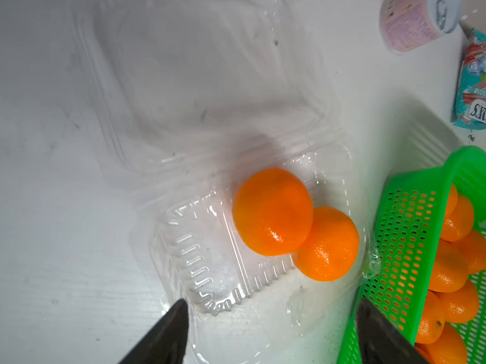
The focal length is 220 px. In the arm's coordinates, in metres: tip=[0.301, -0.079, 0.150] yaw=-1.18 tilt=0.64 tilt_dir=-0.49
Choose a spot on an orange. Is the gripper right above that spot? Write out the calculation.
Orange: at (273, 201)
Spot straight below the gripper: (199, 229)
Gap right in the image: about 0.046 m
Gap up in the image: about 0.030 m
Image right, in the arm's axes = (cos(yaw), sin(yaw)) = (cos(-1.18), sin(-1.18)) = (0.381, -0.925)
Image up, in the arm's axes = (-sin(yaw), cos(yaw)) = (0.925, 0.381)
Move = gap right * image right + gap up * image up = 0.046 * (0.381, -0.925) + 0.030 * (0.925, 0.381) = (0.045, -0.031) m
Target = tip + move = (0.301, -0.079) + (0.045, -0.031) = (0.346, -0.110) m
Length of the move = sqrt(0.045^2 + (-0.031)^2) = 0.055 m
Lined up (within 0.02 m)? 0.055 >= 0.02, so no
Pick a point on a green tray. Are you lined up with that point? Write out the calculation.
Green tray: at (414, 198)
Spot straight below the gripper: (199, 229)
Gap right in the image: about 0.246 m
Gap up in the image: about 0.017 m
Image right, in the arm's axes = (cos(yaw), sin(yaw)) = (cos(-1.18), sin(-1.18)) = (0.381, -0.925)
Image up, in the arm's axes = (-sin(yaw), cos(yaw)) = (0.925, 0.381)
Move = gap right * image right + gap up * image up = 0.246 * (0.381, -0.925) + 0.017 * (0.925, 0.381) = (0.109, -0.221) m
Target = tip + move = (0.301, -0.079) + (0.109, -0.221) = (0.410, -0.300) m
Length of the move = sqrt(0.109^2 + (-0.221)^2) = 0.246 m
Lined up (within 0.02 m)? 0.246 >= 0.02, so no
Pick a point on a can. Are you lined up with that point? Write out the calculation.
Can: at (418, 13)
Spot straight below the gripper: (199, 229)
Gap right in the image: about 0.252 m
Gap up in the image: about 0.228 m
Image right, in the arm's axes = (cos(yaw), sin(yaw)) = (cos(-1.18), sin(-1.18)) = (0.381, -0.925)
Image up, in the arm's axes = (-sin(yaw), cos(yaw)) = (0.925, 0.381)
Move = gap right * image right + gap up * image up = 0.252 * (0.381, -0.925) + 0.228 * (0.925, 0.381) = (0.307, -0.146) m
Target = tip + move = (0.301, -0.079) + (0.307, -0.146) = (0.608, -0.225) m
Length of the move = sqrt(0.307^2 + (-0.146)^2) = 0.340 m
Lined up (within 0.02 m)? 0.340 >= 0.02, so no
